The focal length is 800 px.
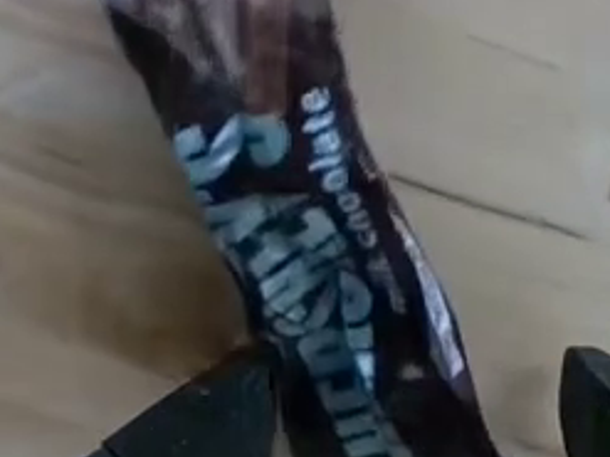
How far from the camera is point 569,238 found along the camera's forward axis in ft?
0.348

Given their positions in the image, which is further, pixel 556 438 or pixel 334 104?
pixel 556 438

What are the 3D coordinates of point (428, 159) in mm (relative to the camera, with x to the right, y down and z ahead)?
(16, -9, 102)

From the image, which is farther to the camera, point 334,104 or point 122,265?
point 122,265

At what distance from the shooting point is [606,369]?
0.093 metres

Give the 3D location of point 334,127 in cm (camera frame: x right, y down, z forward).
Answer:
(0.3, -1.0, 8.1)

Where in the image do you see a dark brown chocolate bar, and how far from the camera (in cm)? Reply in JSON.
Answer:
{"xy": [309, 302], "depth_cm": 8.9}

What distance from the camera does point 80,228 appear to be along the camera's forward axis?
10.4 centimetres

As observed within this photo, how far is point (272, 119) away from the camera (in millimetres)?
80

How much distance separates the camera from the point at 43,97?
9.9 cm

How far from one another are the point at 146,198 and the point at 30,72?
2.0 centimetres

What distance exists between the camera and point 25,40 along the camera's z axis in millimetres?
97

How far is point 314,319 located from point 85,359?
3.7 cm

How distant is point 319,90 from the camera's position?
7.9 centimetres

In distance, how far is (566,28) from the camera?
0.322ft
